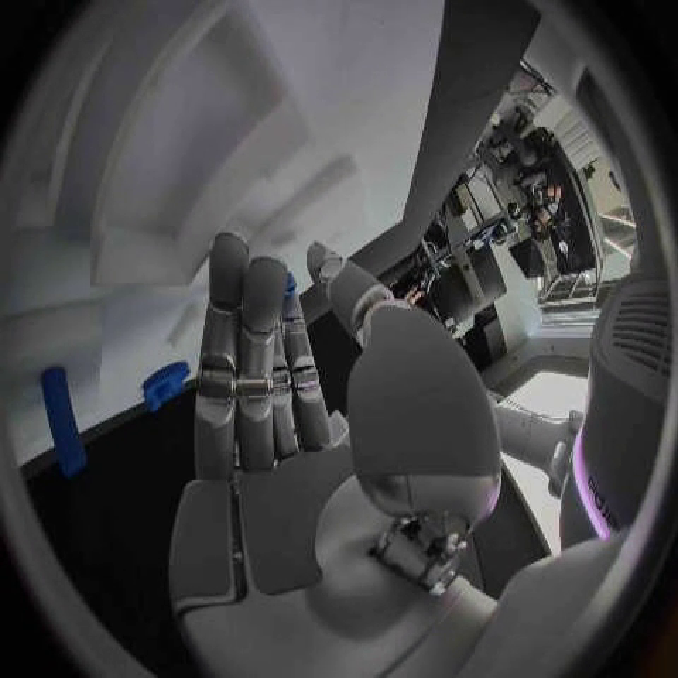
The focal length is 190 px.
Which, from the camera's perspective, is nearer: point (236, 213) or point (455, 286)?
point (236, 213)

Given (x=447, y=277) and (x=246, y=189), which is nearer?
(x=246, y=189)

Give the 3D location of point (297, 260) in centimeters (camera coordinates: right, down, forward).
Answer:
(-3.1, -5.3, 15.6)

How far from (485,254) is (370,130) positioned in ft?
4.576

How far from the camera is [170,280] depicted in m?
0.078

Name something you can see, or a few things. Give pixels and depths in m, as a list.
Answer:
- board (212, 157): 0.044 m

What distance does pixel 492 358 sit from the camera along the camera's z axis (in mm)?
2681

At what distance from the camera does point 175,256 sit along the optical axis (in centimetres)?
6.8

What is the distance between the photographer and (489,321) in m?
2.731

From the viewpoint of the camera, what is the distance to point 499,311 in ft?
8.397

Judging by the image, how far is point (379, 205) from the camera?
0.484 ft

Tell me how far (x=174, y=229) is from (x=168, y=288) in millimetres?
39

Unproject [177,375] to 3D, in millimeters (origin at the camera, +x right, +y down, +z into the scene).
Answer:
(-180, 34, 173)

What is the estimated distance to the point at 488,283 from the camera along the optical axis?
976mm

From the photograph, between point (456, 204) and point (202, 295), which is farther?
point (456, 204)

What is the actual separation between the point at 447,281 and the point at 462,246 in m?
0.219

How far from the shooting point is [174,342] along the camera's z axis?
0.134 m

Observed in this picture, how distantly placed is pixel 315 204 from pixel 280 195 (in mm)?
27
